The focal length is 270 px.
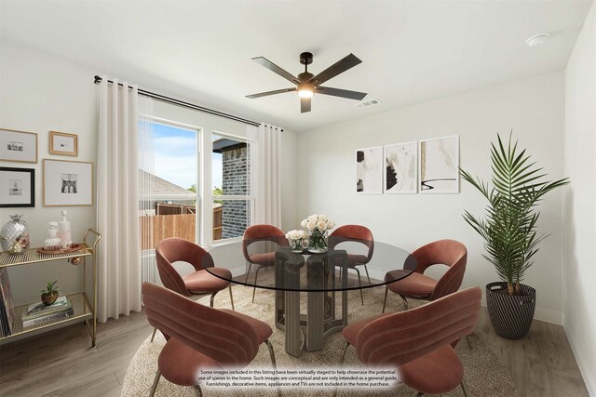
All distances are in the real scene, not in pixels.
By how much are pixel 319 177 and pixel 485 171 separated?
98.3 inches

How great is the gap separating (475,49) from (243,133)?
309 cm

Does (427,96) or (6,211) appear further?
(427,96)

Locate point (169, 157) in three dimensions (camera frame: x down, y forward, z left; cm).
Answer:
(-53, 354, 167)

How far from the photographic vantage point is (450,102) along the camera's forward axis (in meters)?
3.41

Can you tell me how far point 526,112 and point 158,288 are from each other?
147 inches

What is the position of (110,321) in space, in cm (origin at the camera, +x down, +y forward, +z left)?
(124, 274, 189)

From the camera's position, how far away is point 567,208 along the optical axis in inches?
98.2

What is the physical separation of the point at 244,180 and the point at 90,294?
7.78 feet

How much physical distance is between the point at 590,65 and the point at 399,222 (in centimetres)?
246

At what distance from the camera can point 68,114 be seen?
2.62 meters

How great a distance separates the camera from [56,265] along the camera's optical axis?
2.57 metres

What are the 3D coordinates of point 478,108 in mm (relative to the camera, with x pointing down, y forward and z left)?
(-1064, 3199, -2123)

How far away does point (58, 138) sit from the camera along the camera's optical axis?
2.54m

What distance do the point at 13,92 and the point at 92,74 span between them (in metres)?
0.65

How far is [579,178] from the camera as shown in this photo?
211cm

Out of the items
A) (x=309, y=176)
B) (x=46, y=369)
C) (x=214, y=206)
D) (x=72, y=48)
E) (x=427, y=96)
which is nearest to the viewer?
(x=46, y=369)

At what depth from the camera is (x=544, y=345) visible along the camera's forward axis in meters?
2.32

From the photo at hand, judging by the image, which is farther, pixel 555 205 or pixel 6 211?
pixel 555 205

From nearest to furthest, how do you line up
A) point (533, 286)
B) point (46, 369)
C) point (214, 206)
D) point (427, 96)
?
point (46, 369), point (533, 286), point (427, 96), point (214, 206)

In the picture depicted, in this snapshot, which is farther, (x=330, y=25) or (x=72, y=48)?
(x=72, y=48)

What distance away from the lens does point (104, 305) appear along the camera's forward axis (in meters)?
2.66

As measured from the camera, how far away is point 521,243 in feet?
7.68
